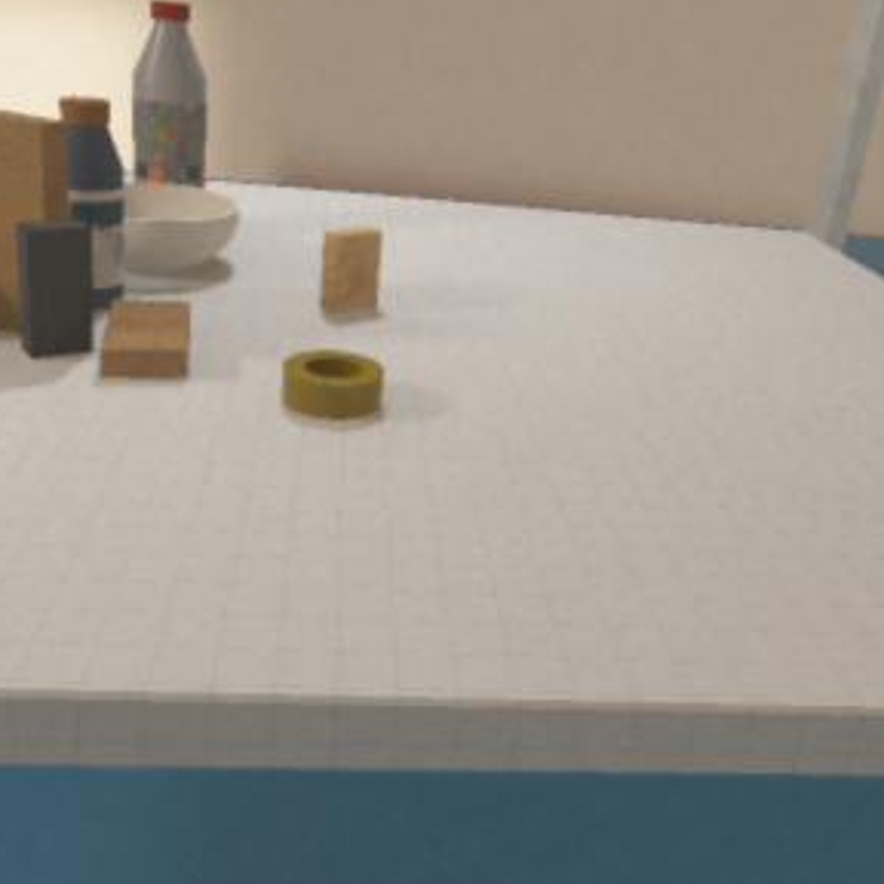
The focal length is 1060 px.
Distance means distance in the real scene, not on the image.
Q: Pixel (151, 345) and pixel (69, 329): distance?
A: 0.054 meters
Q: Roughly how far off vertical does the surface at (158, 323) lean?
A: 90°
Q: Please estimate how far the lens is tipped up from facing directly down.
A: 66°
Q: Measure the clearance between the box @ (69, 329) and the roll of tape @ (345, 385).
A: 0.118 meters
